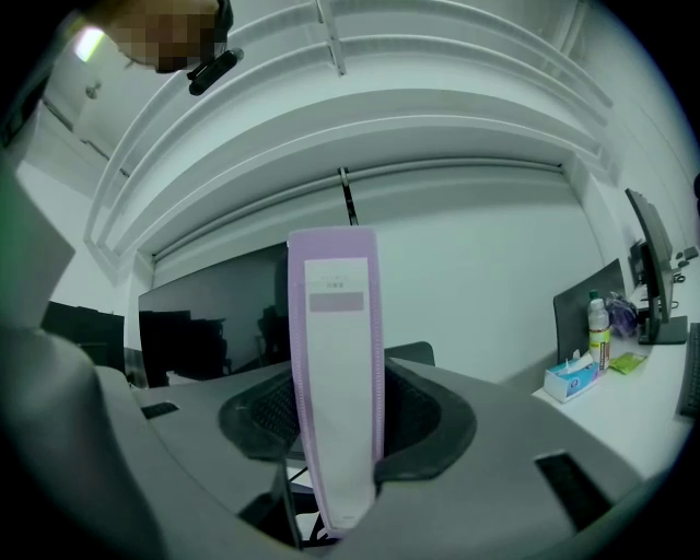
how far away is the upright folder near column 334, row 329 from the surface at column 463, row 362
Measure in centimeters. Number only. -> 70.1
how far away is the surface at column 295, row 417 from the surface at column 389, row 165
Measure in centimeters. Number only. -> 93.0
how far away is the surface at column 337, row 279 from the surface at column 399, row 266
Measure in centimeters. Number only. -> 59.9
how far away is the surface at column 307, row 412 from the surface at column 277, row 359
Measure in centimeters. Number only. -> 17.1
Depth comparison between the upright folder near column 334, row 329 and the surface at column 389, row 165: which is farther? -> surface at column 389, row 165
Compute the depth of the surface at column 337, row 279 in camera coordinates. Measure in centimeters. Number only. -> 7.8
